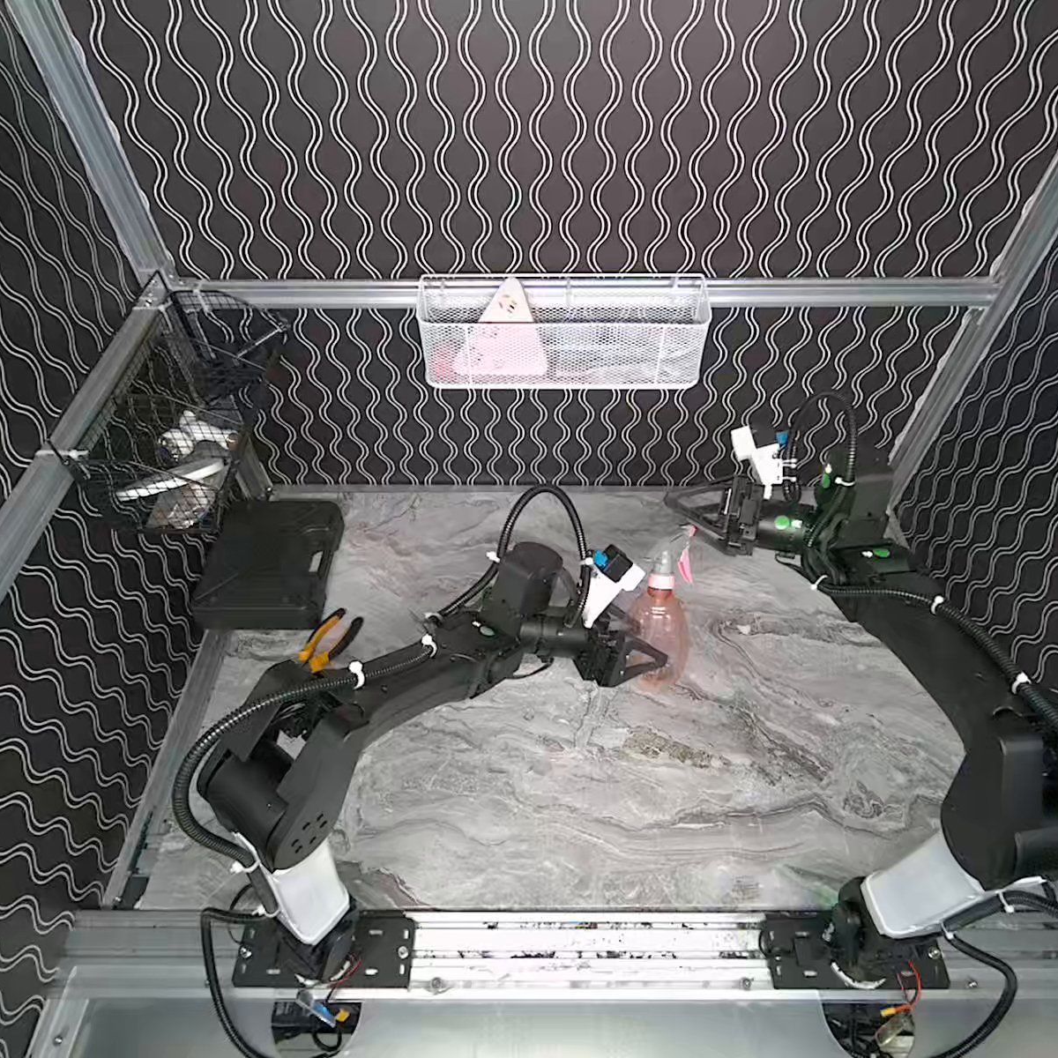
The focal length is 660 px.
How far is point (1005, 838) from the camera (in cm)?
45.3
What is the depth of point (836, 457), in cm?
65.8
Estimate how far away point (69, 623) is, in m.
0.768
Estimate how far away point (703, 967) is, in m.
0.754
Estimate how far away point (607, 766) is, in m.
0.903
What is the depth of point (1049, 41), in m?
0.743
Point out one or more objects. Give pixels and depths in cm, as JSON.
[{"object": "pink triangle card", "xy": [502, 339], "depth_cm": 91.6}, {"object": "white items in basket", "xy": [195, 455], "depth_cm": 88.5}, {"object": "black plastic case", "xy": [270, 562], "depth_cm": 105.8}, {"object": "black wire mesh basket", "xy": [164, 444], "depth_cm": 85.9}]
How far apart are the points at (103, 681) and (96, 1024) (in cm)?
37.8
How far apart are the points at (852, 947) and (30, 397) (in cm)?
104.8
